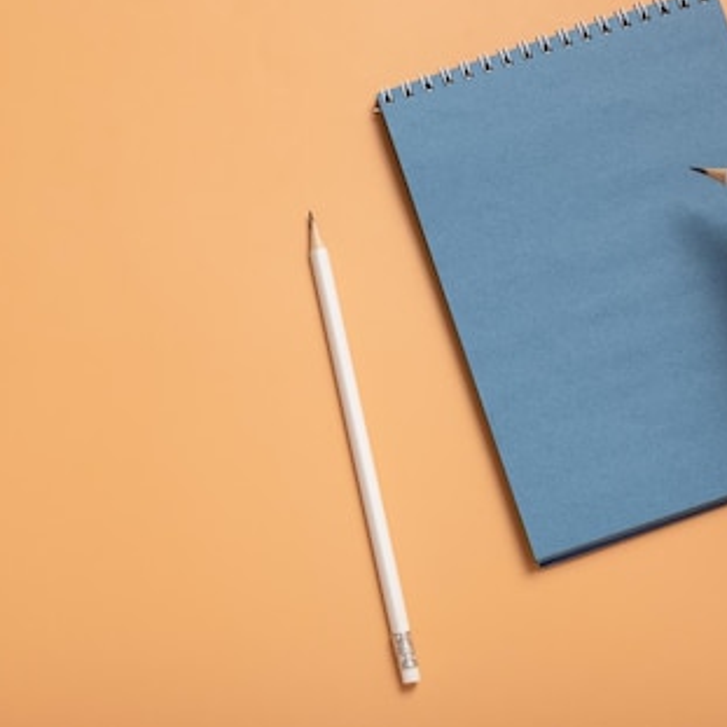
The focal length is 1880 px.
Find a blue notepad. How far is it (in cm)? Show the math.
Position in the image: (622, 274)
Edges: (534, 40), (711, 503)
Span in the image = √((711 − 534)² + (503 − 40)²) = 496 px
True span ≈ 20.0 cm
Distance from the camera = focal length × true span / span in the image = 1880 × 20.0 / 496 = 75.8 cm
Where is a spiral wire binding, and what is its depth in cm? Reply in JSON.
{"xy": [545, 45], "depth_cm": 77.5}
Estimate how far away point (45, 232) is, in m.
0.784
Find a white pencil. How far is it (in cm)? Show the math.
Position in the image: (361, 457)
Edges: (309, 213), (412, 681)
Span in the image = √((412 − 309)² + (681 − 213)²) = 479 px
True span ≈ 19.0 cm
Distance from the camera = focal length × true span / span in the image = 1880 × 19.0 / 479 = 74.6 cm
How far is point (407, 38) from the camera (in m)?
0.788
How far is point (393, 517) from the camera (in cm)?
75.5
